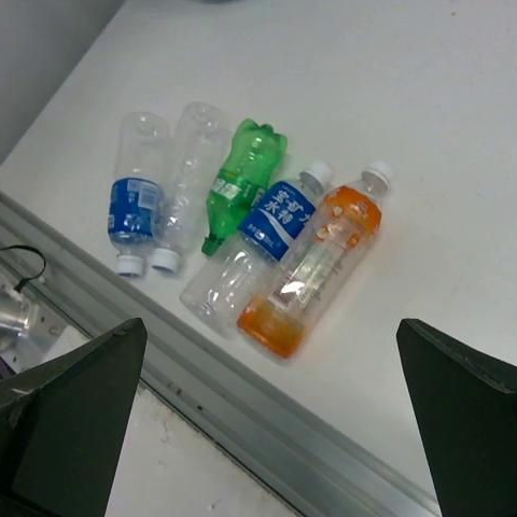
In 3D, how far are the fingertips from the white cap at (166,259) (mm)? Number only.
345
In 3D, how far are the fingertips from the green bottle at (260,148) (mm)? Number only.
350
